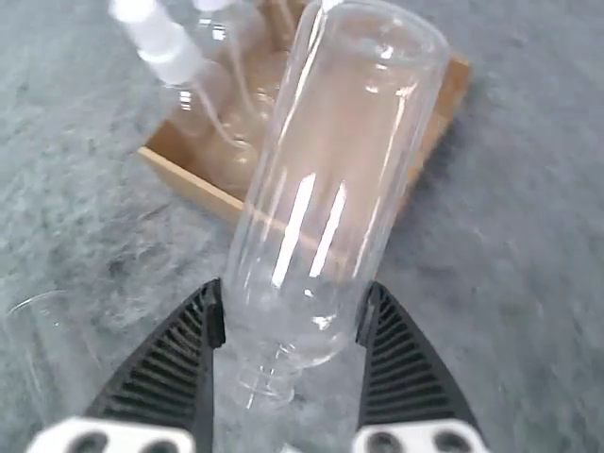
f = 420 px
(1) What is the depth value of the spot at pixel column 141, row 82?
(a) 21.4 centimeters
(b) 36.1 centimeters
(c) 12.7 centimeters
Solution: (b)
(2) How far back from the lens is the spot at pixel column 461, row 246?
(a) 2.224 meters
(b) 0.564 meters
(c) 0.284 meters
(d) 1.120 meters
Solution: (c)
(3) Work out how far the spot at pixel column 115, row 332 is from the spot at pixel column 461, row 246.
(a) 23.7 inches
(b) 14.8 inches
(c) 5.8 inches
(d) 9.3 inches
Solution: (d)
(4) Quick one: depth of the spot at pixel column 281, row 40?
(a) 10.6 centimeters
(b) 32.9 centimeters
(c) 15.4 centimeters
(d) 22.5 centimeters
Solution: (b)
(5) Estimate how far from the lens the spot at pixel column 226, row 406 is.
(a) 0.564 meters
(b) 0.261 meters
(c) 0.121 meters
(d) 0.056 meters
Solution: (b)
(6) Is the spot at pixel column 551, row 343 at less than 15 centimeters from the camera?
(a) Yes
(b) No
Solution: (b)
